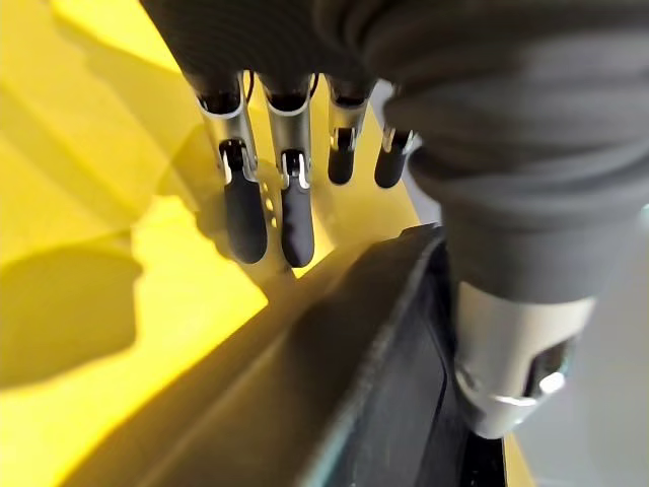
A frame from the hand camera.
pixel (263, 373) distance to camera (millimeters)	85
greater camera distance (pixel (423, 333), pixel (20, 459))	pixel (423, 333)
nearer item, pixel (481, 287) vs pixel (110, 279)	pixel (481, 287)
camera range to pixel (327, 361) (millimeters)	82
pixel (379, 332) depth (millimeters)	81
